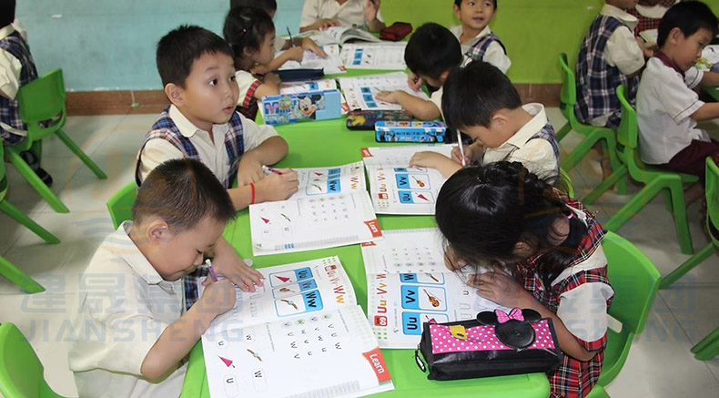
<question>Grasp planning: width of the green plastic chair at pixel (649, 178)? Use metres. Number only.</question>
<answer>0.32</answer>
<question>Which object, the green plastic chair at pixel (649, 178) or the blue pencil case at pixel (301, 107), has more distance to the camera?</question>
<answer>green plastic chair</answer>
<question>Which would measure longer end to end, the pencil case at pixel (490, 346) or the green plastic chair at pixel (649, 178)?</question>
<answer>green plastic chair</answer>
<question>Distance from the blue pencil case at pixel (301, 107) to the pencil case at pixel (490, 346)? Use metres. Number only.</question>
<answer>0.91</answer>
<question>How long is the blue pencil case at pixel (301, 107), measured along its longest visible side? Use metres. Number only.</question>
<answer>0.19</answer>
